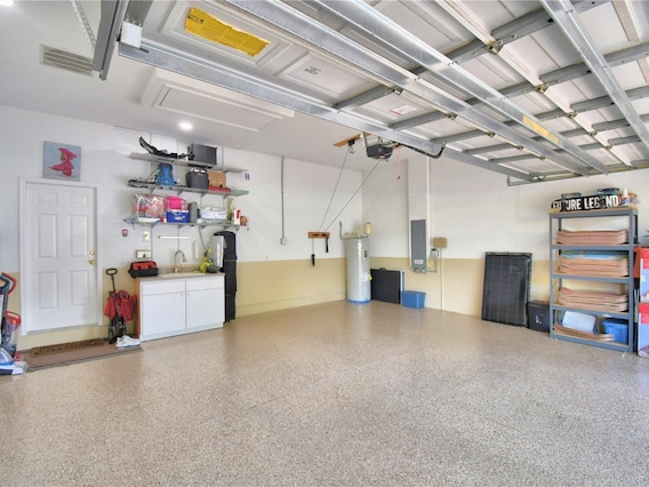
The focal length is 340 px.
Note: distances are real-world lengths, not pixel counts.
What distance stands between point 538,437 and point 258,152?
589 cm

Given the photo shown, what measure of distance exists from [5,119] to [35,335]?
2778mm

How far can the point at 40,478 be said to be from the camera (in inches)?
79.8

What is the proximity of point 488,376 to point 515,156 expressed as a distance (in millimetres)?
2707

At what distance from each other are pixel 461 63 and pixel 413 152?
178 inches

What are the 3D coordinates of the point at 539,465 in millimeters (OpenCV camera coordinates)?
(1303, 1343, 1999)

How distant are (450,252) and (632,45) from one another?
4756 millimetres

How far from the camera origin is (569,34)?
5.56ft

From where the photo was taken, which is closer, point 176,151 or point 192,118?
point 192,118

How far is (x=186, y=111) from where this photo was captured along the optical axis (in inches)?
164

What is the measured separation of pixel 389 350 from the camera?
165 inches

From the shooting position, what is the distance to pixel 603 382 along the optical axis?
10.3ft

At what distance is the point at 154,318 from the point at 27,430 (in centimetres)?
234

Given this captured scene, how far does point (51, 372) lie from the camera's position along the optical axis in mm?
3708

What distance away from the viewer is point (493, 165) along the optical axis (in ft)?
14.7

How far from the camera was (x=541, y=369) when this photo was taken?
3487 millimetres

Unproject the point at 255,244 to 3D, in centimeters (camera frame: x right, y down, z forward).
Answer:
(-133, 1, 656)

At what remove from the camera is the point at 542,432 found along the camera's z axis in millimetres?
2338

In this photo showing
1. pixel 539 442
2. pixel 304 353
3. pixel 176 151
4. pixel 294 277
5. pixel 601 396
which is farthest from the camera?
pixel 294 277

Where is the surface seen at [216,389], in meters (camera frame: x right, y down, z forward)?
(-1.00, 1.36, 3.17)

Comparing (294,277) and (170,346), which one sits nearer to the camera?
(170,346)

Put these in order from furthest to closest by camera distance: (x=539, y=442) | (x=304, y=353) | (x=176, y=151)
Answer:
(x=176, y=151) > (x=304, y=353) > (x=539, y=442)

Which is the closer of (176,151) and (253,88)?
(253,88)
